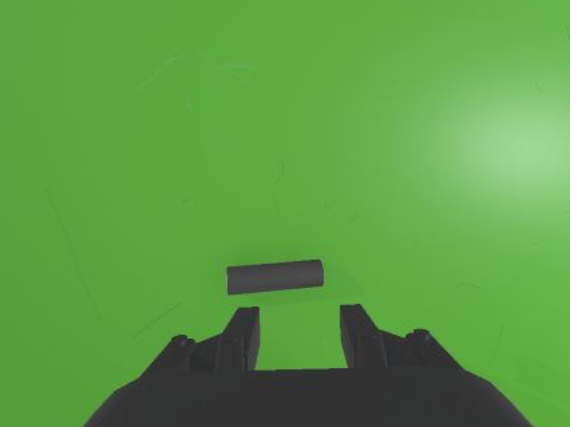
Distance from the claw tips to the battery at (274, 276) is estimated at 5.2 cm.
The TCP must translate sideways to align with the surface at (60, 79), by 10.8 cm to the left.
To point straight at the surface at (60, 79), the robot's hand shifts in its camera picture up.
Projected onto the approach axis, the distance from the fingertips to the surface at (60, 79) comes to 3.1 cm.
